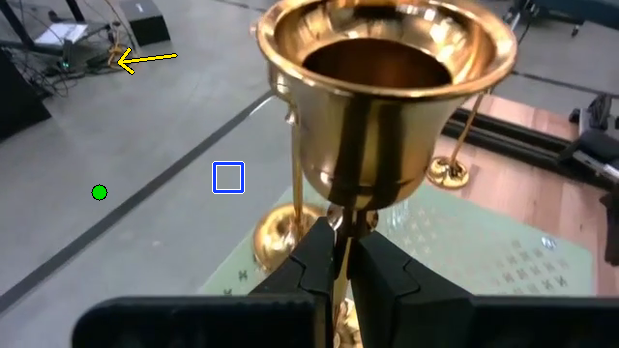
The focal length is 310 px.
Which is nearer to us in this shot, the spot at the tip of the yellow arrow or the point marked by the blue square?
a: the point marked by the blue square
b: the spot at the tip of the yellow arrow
a

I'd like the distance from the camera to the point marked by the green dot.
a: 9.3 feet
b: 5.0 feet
b

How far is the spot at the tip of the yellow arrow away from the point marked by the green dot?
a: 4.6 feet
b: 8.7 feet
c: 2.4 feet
a

